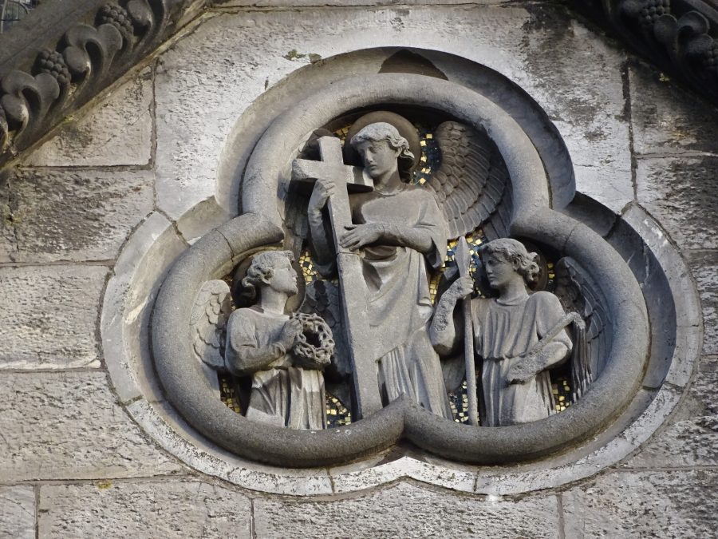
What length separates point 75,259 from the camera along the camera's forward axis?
18.7 meters

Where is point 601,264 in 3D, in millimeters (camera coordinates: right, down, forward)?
(1238, -24, 18875)

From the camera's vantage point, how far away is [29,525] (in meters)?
17.3

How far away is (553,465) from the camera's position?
17875 mm

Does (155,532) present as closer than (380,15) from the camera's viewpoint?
Yes

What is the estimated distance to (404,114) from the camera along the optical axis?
20.4 m

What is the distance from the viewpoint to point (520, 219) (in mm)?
19281

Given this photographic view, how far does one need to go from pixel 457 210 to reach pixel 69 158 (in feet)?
7.02

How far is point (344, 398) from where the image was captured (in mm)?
18594

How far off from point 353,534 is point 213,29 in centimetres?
396

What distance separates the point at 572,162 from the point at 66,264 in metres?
2.80

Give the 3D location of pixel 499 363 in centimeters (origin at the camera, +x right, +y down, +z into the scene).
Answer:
(70, 47, 1853)

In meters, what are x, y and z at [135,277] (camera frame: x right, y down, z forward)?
(-1.13, 0.04, 18.67)

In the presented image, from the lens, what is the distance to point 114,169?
19.2 m

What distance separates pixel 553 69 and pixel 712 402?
2.78 meters

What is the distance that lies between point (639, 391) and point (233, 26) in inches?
135

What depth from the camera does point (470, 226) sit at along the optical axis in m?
19.8

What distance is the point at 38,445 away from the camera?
17.7m

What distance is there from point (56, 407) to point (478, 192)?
317 cm
